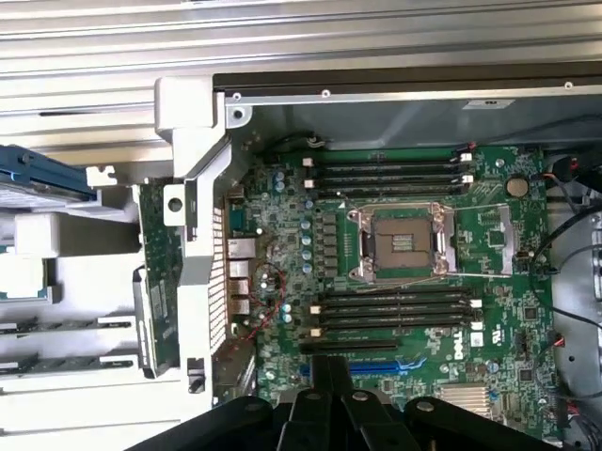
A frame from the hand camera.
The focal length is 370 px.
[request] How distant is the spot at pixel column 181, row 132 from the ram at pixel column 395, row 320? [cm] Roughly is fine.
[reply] about 26 centimetres
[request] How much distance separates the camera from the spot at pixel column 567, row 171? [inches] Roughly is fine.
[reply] about 13 inches
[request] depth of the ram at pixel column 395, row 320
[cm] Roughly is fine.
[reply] about 35 centimetres
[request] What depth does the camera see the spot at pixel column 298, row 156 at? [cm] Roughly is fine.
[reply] about 36 centimetres
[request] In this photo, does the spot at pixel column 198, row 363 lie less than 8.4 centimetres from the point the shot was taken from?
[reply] no
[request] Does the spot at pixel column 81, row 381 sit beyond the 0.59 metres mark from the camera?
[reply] no
